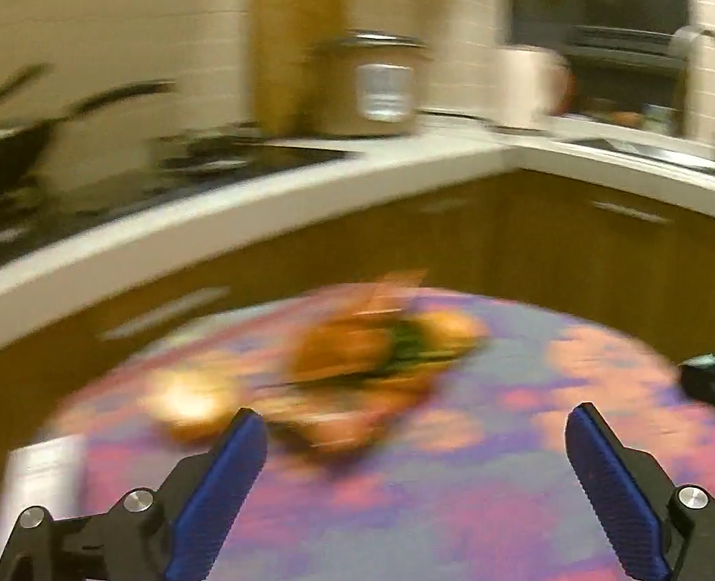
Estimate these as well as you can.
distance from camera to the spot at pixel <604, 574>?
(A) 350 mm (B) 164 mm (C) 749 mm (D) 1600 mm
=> (B)
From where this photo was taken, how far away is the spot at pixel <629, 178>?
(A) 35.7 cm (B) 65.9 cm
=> (B)
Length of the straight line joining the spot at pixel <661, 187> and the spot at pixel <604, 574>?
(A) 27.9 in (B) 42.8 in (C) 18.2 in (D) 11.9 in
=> (A)
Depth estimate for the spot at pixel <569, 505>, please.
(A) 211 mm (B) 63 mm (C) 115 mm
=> (A)
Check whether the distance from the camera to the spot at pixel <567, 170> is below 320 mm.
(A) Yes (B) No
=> (B)
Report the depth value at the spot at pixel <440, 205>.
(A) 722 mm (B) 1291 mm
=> (A)
